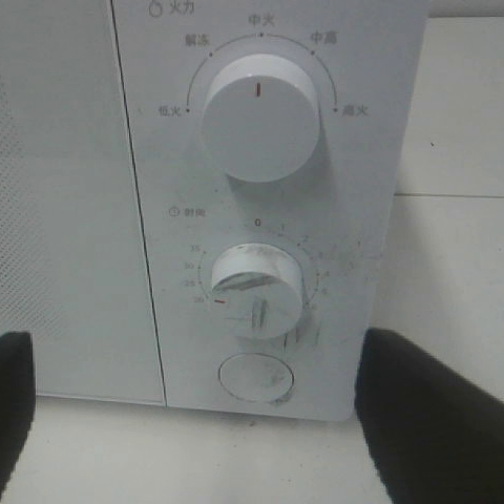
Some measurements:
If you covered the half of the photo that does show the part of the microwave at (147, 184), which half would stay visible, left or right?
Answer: right
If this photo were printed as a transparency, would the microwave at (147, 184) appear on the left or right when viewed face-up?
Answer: left
